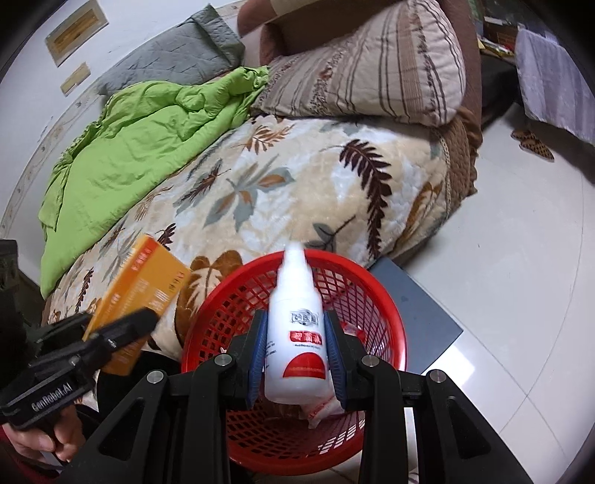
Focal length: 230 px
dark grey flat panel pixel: (417, 305)
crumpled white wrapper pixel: (320, 410)
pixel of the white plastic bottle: (296, 328)
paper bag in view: NO
